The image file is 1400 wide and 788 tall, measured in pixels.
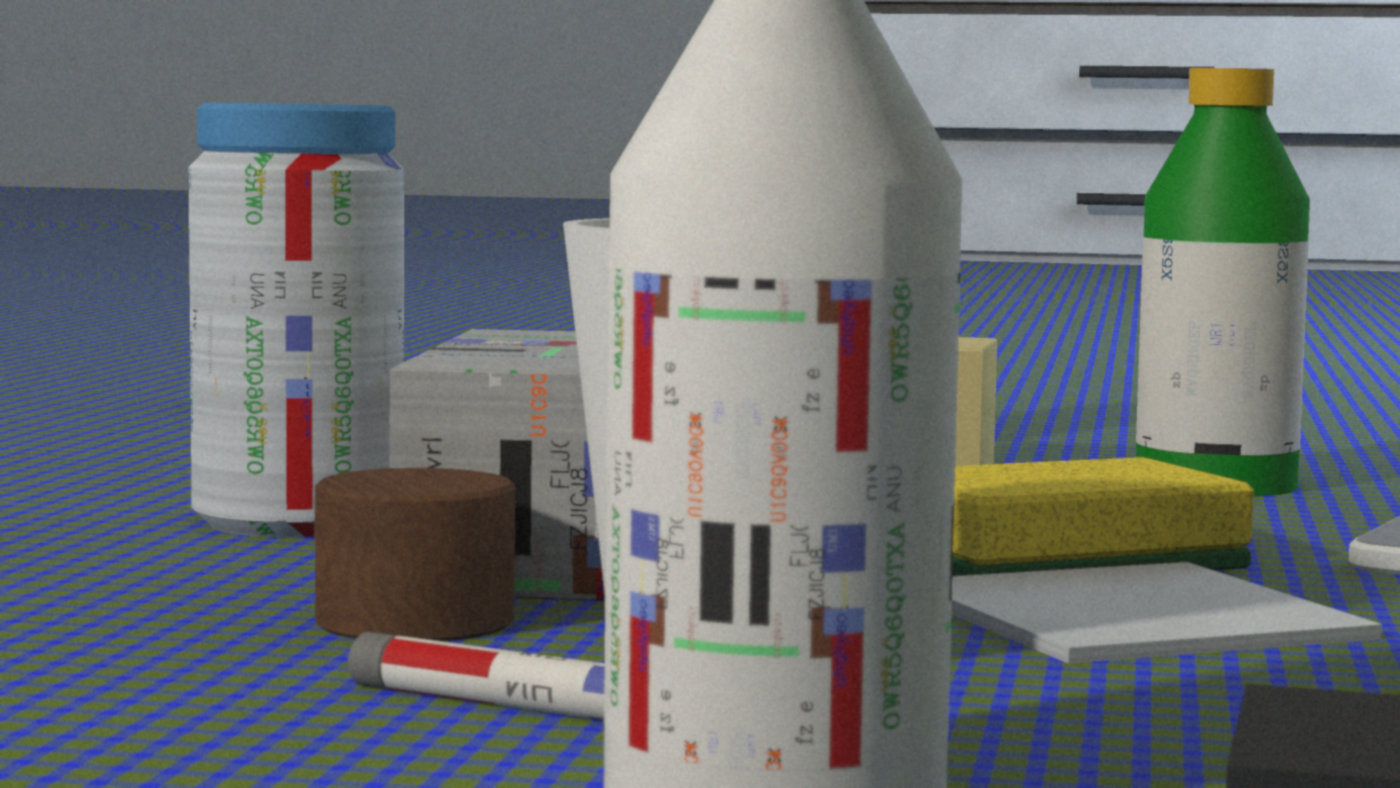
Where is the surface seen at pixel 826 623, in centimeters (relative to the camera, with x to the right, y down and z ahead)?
(2.3, 4.1, 44.4)

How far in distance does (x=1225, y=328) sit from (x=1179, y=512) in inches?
6.44

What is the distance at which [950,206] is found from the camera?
1.486 ft

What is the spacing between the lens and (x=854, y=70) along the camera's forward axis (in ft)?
1.464

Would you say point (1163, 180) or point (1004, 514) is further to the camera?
point (1163, 180)

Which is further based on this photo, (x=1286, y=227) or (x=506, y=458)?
(x=1286, y=227)

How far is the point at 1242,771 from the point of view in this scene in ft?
1.410

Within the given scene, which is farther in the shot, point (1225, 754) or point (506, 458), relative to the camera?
point (506, 458)

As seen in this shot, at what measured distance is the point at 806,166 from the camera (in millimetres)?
435

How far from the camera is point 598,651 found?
61.1 centimetres

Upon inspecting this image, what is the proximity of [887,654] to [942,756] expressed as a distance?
0.031 metres

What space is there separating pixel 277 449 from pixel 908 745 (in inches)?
13.70

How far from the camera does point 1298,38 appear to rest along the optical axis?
2178 mm

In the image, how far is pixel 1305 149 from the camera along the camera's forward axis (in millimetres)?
2224

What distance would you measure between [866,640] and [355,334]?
0.348m

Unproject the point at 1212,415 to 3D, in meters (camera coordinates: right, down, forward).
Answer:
(0.182, 0.008, 0.875)

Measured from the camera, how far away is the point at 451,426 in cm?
67.1

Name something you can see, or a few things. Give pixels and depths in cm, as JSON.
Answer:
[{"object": "cylinder", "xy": [414, 553], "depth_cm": 61.3}, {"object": "bottle", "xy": [1225, 292], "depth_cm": 86.9}]
